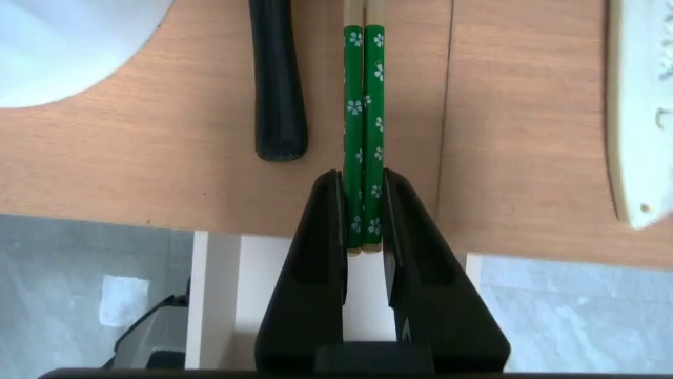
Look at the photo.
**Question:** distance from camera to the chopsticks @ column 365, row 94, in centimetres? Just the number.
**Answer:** 13.6

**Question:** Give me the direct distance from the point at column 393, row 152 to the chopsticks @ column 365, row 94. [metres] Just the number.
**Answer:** 0.036

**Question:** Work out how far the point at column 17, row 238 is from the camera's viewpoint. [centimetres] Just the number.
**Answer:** 97.9

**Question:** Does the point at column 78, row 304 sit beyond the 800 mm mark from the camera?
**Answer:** Yes

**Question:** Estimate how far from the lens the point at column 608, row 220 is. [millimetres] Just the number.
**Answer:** 158

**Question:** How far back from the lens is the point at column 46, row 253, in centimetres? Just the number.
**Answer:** 97.7

